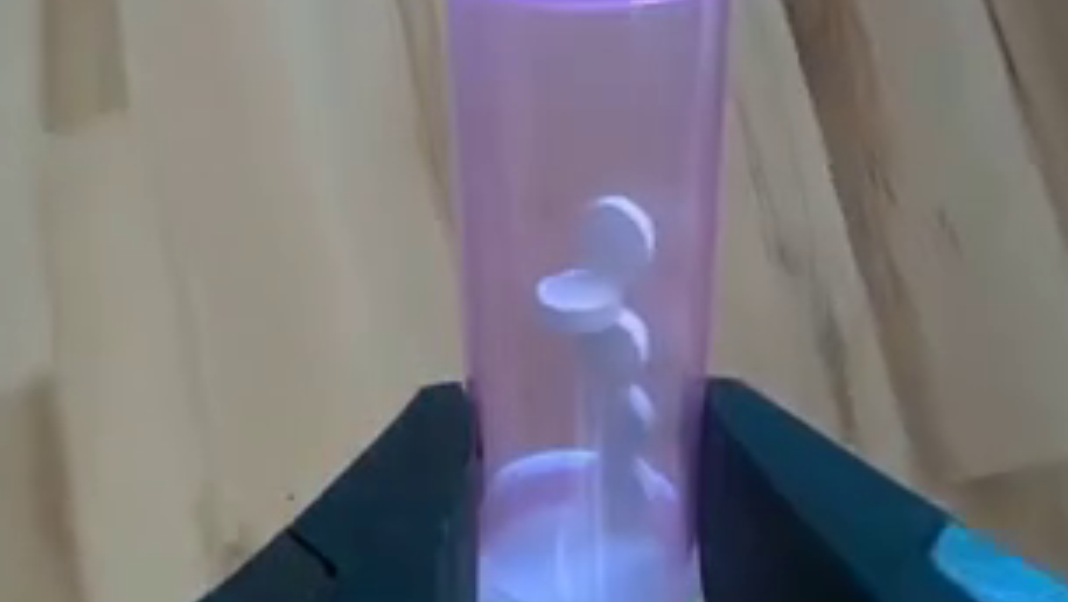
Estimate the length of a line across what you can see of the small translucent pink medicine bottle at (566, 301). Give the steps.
Actual size ≈ 2.1 cm
Endpoints: (467, 301), (709, 301)
Size in pixels = 709 - 467 = 242 px
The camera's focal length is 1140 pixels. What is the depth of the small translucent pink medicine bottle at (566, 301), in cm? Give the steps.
Distance from the camera = focal length · actual size / size in pixels = 1140 · 2.1 / 242 = 9.9 cm
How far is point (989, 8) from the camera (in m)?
0.268
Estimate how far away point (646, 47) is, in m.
0.095
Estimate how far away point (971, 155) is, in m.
0.265
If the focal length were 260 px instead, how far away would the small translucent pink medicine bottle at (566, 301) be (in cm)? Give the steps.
Distance from the camera = focal length · actual size / size in pixels = 260 · 2.1 / 242 = 2.3 cm
